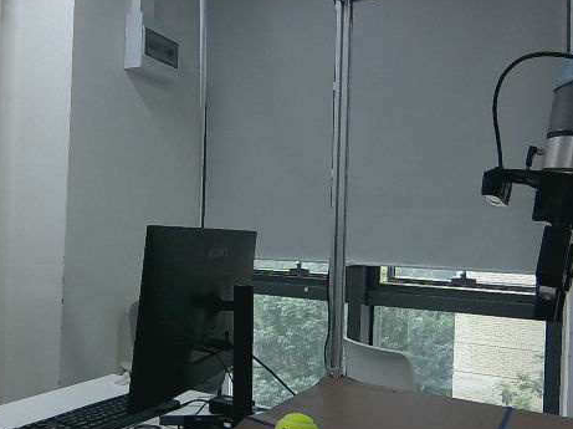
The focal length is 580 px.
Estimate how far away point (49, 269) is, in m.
2.273
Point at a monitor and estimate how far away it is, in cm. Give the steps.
Pixel: (195, 291)
Opposite edges: (190, 388), (194, 228)
Span in the image = √((194 − 190)² + (388 − 228)²) = 160 px
Real span ≈ 31.2 cm
Depth = focal length × real span / span in the image = 580 × 31.2 / 160 = 113.1 cm
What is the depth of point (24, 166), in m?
2.354
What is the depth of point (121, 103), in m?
2.519
